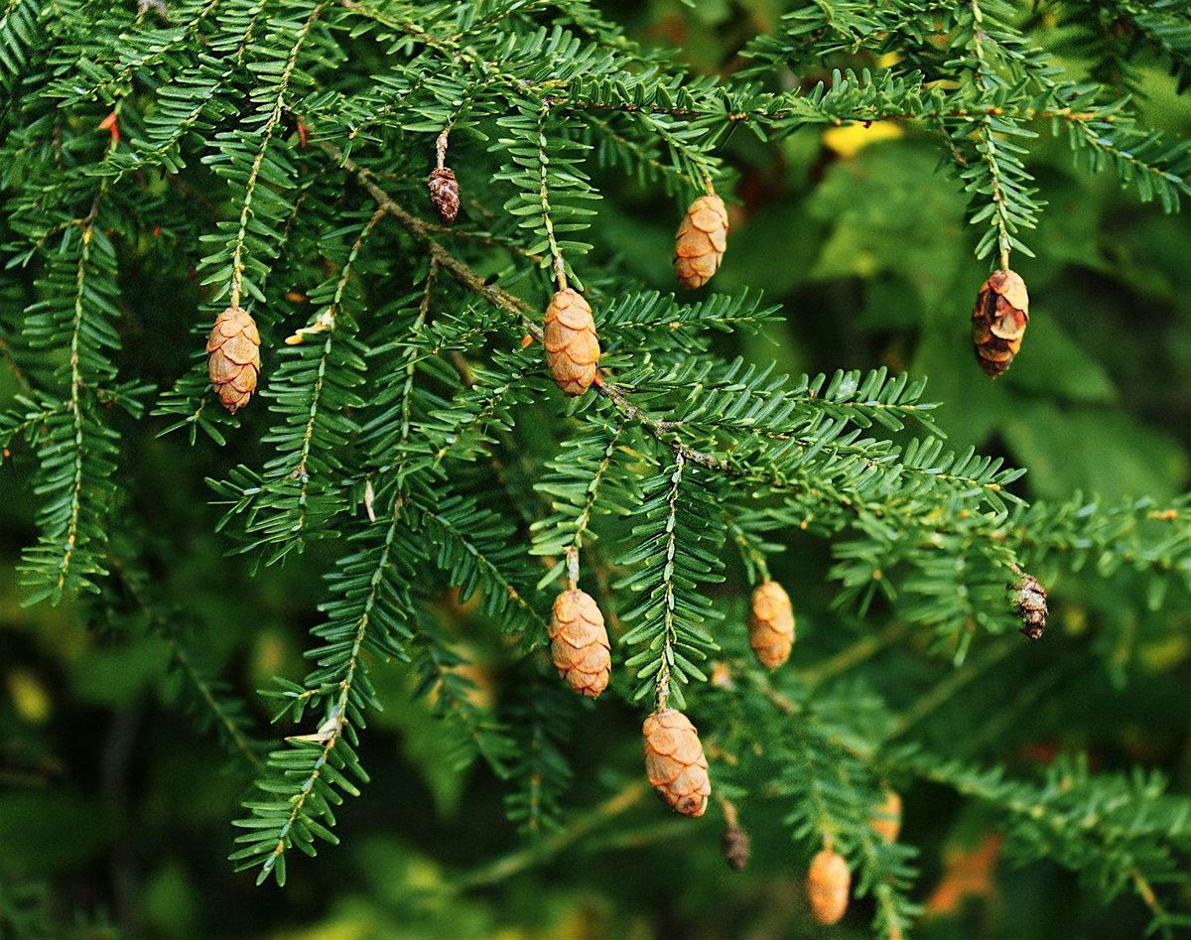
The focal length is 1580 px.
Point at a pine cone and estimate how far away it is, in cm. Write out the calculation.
Position in the image: (999, 321)
Endpoints: (991, 378), (1007, 271)
Size in pixels = √((1007 - 991)² + (378 - 271)²) = 108 px
Physical size ≈ 1.9 cm
Depth = focal length · physical size / size in pixels = 1580 · 1.9 / 108 = 27.8 cm
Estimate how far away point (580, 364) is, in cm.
26.9
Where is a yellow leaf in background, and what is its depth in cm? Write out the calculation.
Position in the image: (859, 136)
Endpoints: (824, 143), (900, 128)
Size in pixels = √((900 - 824)² + (143 - 128)²) = 77 px
Physical size ≈ 2.2 cm
Depth = focal length · physical size / size in pixels = 1580 · 2.2 / 77 = 45.1 cm
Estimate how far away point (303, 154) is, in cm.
29.2
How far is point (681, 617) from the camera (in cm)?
27.5
